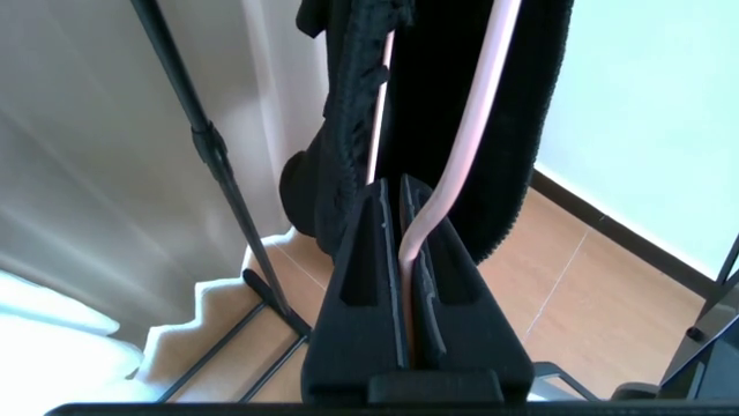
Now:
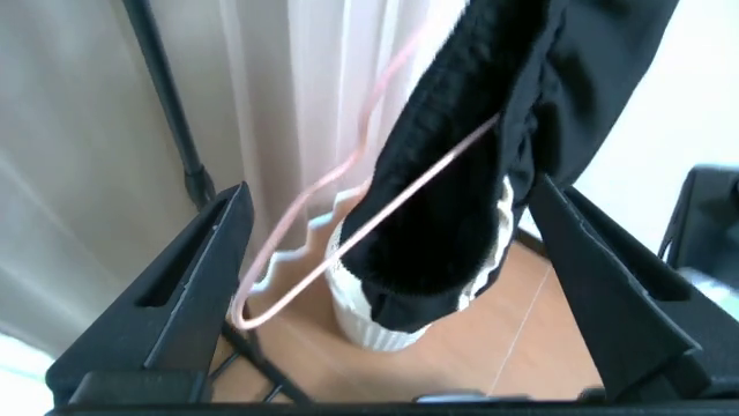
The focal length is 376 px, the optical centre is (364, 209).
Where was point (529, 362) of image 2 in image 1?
[558, 325]
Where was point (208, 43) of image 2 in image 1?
out of view
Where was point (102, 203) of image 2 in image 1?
[119, 158]
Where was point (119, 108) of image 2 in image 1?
[125, 55]
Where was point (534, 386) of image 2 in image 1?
[561, 350]
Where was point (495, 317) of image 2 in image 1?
[526, 278]
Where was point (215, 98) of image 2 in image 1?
[229, 44]
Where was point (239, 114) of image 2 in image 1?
[257, 62]
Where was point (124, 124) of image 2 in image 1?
[132, 73]
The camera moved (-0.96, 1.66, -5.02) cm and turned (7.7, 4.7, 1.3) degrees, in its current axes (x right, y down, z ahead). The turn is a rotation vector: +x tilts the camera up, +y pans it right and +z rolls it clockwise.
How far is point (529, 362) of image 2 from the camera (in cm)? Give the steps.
Match in image 1: (558, 325)
Lens distortion: small
Without the rotation = (558, 325) rotated by (-7.7, -4.7, -1.3) degrees = (532, 373)
Parallax in y = 373 - 362 = 11 px
Pixels from centre = 373 - 209 = 164 px
Depth = (focal length · move down - pixels from centre · move ahead) / parallax = (376 · 1.66 - 164 · (-5.02)) / 11 = (624.16 - (-823.28)) / 11 = 1447.44 / 11 = 131.6 cm
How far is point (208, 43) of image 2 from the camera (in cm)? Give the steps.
Match in image 1: out of view, so can't triangulate
Estimated depth ≈ 63.6 cm
